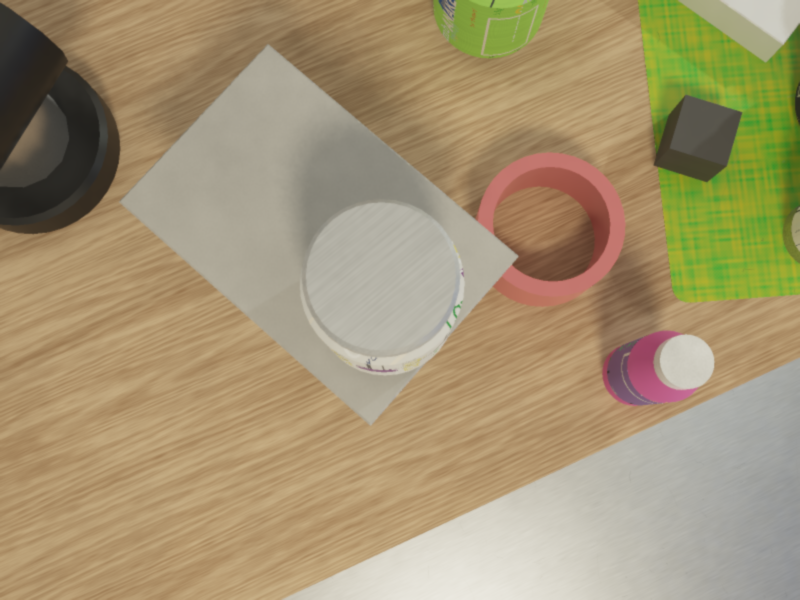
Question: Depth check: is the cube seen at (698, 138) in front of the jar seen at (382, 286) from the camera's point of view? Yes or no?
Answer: No.

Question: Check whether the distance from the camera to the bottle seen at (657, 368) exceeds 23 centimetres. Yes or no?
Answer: Yes.

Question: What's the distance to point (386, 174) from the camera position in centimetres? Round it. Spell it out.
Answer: Forty-eight centimetres.

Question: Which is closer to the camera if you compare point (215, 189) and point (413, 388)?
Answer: Point (215, 189).

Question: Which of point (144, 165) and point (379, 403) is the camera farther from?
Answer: Point (144, 165).

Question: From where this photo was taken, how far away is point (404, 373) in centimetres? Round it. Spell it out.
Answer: Forty-six centimetres.

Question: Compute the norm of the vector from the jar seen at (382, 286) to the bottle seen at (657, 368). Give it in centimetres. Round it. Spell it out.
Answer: Twenty centimetres.

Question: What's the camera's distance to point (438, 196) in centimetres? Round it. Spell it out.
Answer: Forty-eight centimetres.

